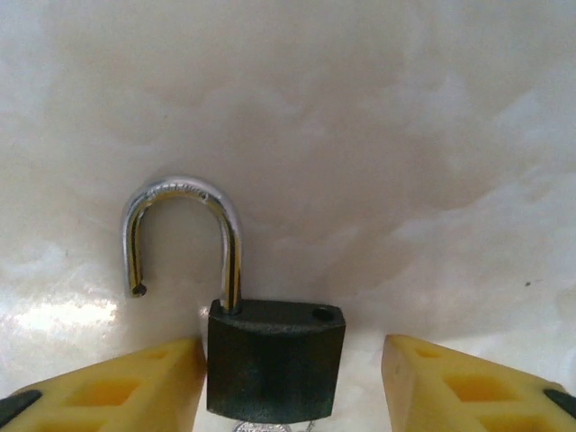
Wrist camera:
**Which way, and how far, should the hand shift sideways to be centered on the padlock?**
4 mm to the left

